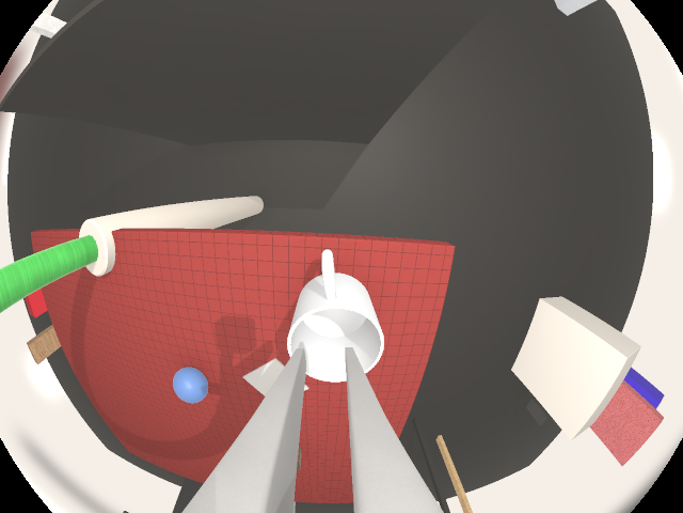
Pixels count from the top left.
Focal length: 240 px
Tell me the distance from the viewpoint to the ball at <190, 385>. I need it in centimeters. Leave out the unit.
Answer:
25.6
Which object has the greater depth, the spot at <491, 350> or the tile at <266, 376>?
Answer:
spot at <491, 350>
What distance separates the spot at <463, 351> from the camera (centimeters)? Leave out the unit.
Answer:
139.0
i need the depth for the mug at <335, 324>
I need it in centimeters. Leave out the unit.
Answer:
28.1
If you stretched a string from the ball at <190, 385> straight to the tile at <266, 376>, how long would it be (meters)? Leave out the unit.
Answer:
0.114
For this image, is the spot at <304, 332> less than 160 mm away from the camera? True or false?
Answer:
False.
